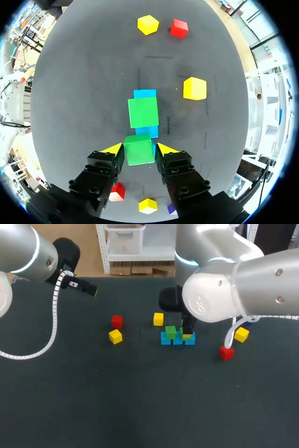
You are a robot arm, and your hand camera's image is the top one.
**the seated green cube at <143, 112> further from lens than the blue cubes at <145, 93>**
no

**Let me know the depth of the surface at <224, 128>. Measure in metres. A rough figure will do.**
0.17

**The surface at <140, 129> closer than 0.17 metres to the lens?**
yes

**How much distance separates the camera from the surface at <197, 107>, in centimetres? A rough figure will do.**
16

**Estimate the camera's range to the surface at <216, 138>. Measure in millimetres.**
165

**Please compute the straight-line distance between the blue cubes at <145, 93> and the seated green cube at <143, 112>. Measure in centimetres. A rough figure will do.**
4

